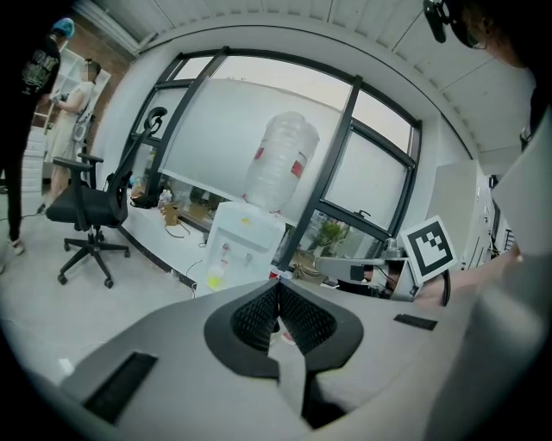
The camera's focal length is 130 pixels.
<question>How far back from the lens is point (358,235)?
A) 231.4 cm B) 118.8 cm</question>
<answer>B) 118.8 cm</answer>
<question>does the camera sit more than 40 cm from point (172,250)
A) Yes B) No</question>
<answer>A) Yes</answer>
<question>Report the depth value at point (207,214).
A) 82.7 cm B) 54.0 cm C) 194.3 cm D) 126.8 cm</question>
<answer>D) 126.8 cm</answer>
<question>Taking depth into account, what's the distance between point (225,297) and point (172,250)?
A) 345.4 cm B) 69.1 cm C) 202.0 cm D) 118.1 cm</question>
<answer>D) 118.1 cm</answer>
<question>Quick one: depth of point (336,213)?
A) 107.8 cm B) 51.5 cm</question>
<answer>A) 107.8 cm</answer>
